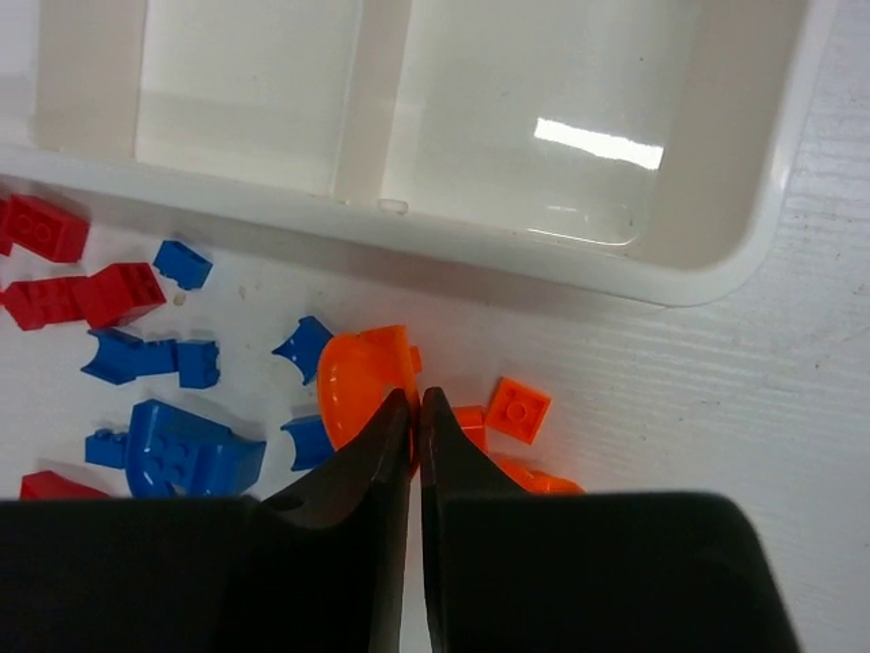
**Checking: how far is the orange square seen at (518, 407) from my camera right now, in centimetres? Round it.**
approximately 17 centimetres

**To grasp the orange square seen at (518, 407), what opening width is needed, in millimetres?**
approximately 17 millimetres

